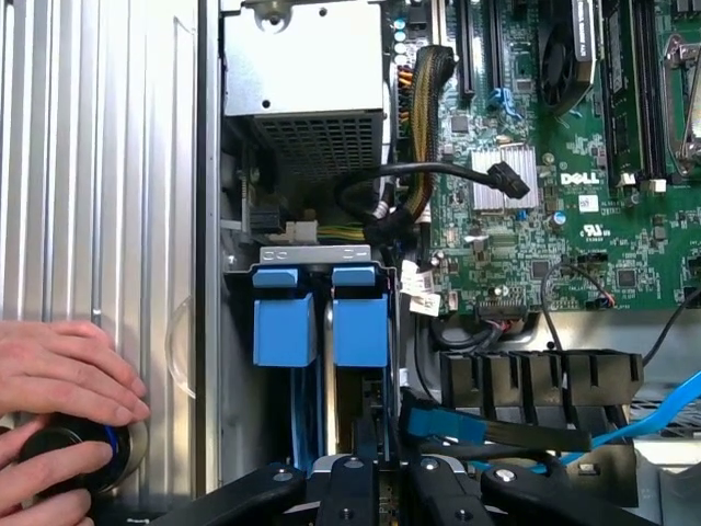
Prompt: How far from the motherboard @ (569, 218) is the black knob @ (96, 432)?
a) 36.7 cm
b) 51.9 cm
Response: a)

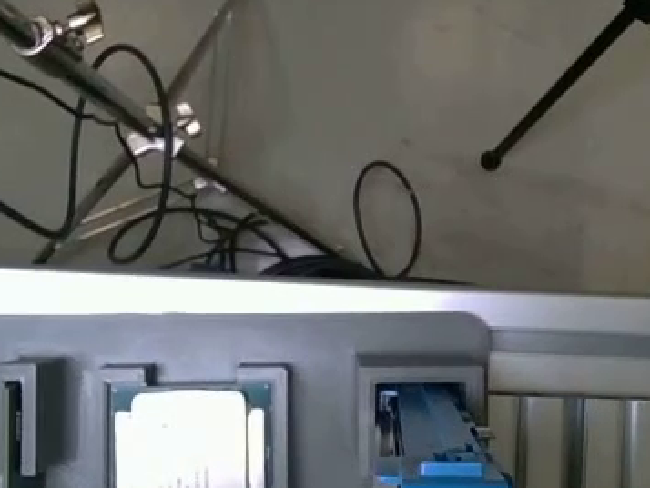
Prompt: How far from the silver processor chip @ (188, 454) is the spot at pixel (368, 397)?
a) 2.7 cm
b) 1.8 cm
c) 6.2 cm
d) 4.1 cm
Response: c)

